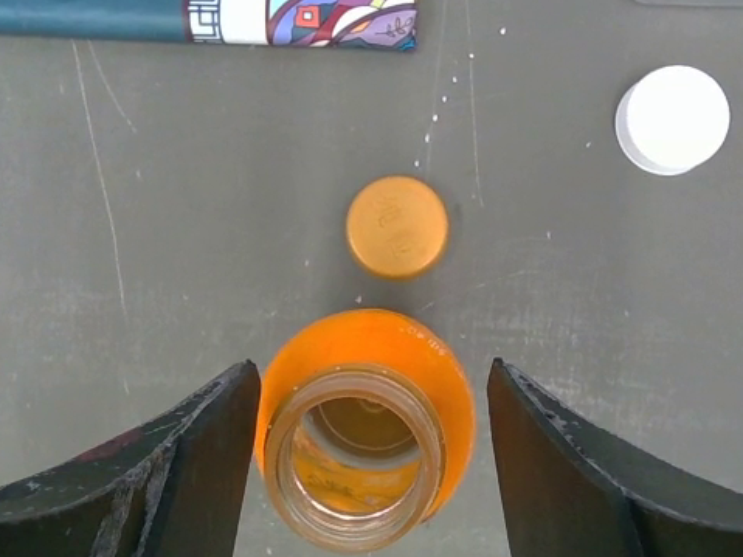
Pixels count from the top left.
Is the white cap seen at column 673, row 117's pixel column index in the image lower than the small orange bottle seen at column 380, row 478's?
no
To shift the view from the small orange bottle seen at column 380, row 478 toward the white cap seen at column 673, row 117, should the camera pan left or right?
right
